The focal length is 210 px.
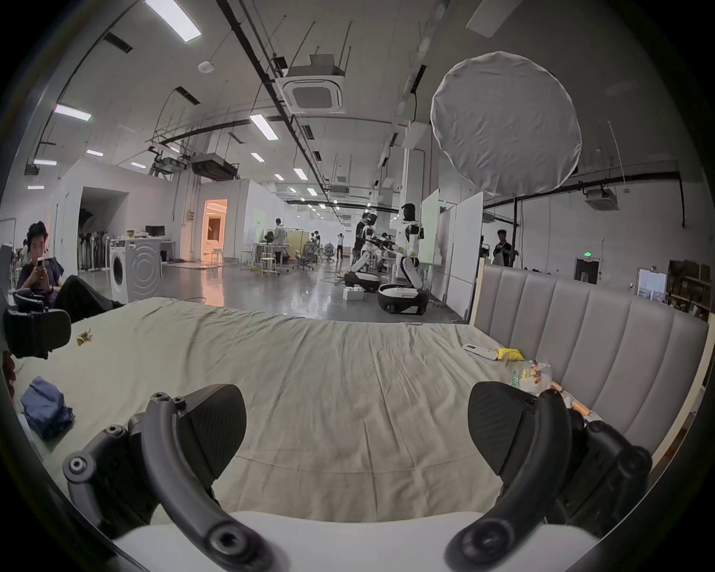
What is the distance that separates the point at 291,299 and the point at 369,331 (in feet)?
8.830

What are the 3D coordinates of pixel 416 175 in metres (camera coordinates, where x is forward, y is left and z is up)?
(5.612, -1.748, 3.306)

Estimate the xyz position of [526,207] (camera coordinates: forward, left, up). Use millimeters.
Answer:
(5805, -6185, 2880)

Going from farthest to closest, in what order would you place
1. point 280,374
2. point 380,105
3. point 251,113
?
point 380,105
point 251,113
point 280,374

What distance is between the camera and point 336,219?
7230mm

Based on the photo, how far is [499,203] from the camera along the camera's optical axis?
717.7cm

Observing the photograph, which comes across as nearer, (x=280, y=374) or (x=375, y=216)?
(x=280, y=374)

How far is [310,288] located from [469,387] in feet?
12.804

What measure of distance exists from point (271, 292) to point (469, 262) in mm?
3269

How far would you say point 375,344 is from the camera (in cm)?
79.9

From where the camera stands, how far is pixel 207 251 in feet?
20.540

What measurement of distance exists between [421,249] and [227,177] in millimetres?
6863

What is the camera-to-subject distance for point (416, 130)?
11.219 feet

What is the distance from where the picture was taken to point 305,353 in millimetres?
661

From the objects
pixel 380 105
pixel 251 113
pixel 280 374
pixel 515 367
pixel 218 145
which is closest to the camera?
pixel 280 374

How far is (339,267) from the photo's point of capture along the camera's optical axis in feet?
22.112

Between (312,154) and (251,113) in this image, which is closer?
(251,113)

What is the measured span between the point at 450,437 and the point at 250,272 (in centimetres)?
593.9

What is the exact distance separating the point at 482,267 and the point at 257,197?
7.774m

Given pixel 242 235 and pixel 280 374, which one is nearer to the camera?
pixel 280 374

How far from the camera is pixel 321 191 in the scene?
288.61 inches

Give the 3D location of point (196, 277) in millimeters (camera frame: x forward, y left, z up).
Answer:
(4096, 3835, 210)

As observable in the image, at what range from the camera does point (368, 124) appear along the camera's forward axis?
17.904ft
